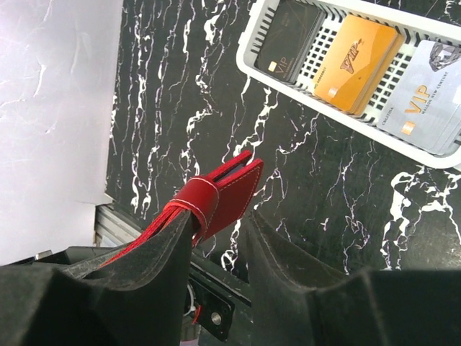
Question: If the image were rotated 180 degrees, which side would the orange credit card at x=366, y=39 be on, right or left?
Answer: Left

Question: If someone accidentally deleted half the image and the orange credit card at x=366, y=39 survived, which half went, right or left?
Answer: Left

